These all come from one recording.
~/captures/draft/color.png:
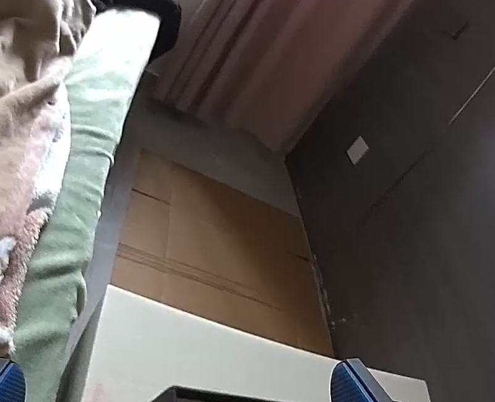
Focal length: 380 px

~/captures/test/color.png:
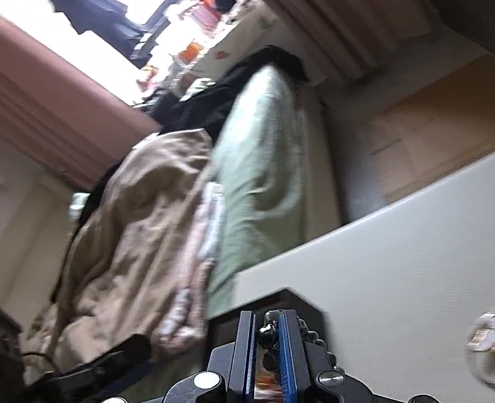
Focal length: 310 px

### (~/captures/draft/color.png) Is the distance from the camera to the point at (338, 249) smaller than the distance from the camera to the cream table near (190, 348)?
no

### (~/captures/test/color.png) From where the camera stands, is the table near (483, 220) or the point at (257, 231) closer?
I'd say the table near (483, 220).

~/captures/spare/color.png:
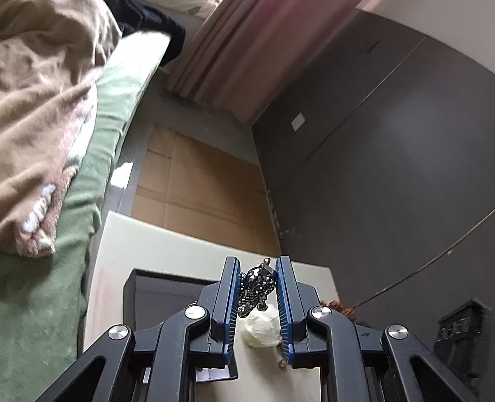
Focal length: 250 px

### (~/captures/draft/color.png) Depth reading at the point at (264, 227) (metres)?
Approximately 1.33 meters.

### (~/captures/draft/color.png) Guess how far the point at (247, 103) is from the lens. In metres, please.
1.57 meters from the camera.

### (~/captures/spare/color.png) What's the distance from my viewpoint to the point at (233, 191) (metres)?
It's about 1.24 meters away.

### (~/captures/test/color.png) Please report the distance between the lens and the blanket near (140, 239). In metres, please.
Roughly 0.58 meters.

